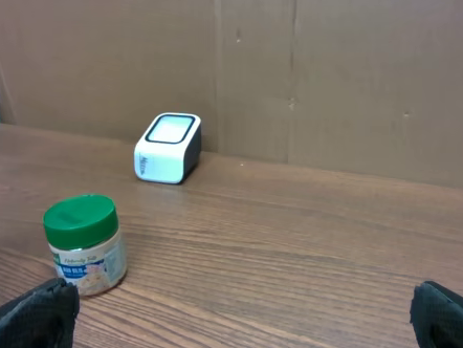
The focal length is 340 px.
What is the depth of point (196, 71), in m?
0.656
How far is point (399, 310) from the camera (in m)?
0.327
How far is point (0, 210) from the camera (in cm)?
49.2
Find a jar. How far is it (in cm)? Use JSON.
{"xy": [81, 221], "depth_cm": 31.6}
